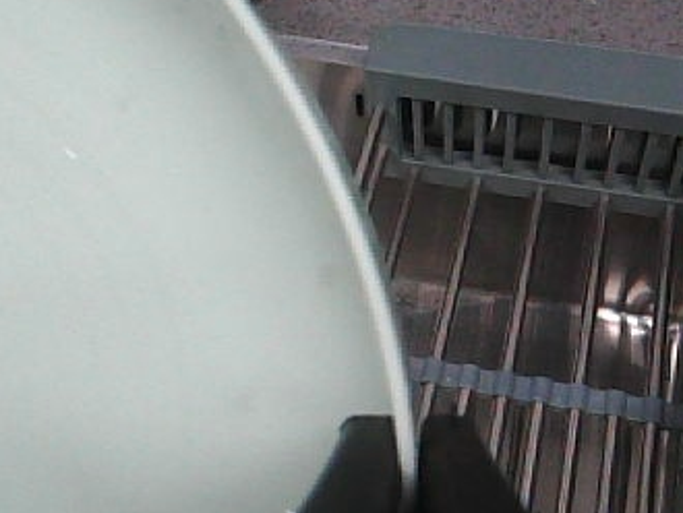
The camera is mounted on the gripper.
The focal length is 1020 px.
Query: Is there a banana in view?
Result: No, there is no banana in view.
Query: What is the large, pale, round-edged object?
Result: A plate
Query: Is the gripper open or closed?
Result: The gripper is closed on the rim of a plate.
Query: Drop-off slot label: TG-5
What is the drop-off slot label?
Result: The drop-off slot label is TG-5.
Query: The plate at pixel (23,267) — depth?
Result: about 16 cm
